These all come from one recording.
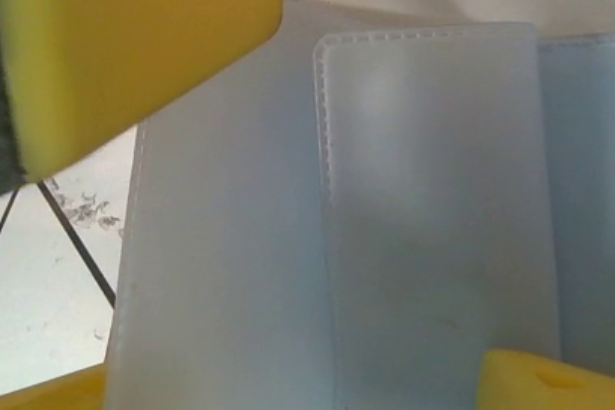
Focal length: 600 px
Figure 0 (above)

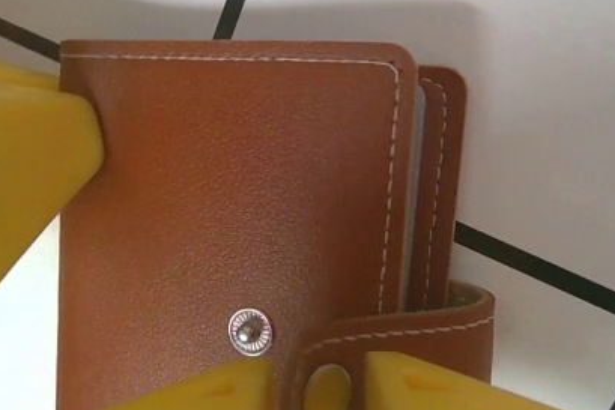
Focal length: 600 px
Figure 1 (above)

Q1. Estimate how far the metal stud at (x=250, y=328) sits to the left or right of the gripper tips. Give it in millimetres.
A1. left: 12 mm

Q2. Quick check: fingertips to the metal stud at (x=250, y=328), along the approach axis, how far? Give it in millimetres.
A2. 15 mm

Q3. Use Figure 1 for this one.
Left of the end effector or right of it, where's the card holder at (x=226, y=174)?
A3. left

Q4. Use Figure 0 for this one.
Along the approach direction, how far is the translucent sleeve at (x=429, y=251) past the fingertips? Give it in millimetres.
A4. 17 mm

